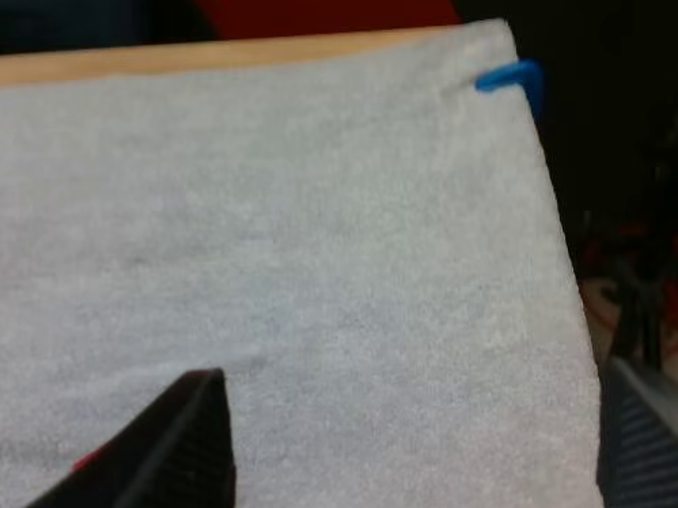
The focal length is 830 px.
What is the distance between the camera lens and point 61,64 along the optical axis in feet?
2.344

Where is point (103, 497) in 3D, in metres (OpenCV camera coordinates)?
(-0.024, 0.025, 0.086)

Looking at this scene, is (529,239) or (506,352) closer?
(506,352)

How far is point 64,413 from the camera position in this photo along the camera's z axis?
1.655ft

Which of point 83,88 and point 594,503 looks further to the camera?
point 83,88

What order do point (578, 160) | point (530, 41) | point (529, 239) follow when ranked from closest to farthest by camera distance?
point (529, 239) < point (530, 41) < point (578, 160)

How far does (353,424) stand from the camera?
48.7 centimetres

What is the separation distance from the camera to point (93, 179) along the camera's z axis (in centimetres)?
62.5

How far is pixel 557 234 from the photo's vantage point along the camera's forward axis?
1.862 feet

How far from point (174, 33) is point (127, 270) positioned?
21.48 inches

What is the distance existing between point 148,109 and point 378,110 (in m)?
0.184

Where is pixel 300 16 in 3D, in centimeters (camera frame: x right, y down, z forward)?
(-4.7, -29.7, 103.7)

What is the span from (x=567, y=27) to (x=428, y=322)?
679 millimetres

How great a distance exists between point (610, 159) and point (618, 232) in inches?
5.20

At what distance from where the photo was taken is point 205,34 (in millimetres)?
1038

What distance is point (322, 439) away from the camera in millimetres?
483

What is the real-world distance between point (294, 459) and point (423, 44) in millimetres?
384

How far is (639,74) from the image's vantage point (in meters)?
1.126

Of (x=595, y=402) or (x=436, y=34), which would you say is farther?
(x=436, y=34)

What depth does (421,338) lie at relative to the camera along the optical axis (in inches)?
20.53

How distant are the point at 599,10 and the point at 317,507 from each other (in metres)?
0.818

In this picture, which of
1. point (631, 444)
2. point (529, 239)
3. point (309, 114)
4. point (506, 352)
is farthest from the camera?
point (309, 114)

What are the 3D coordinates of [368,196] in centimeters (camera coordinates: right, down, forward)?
(2.2, -4.2, 59.9)
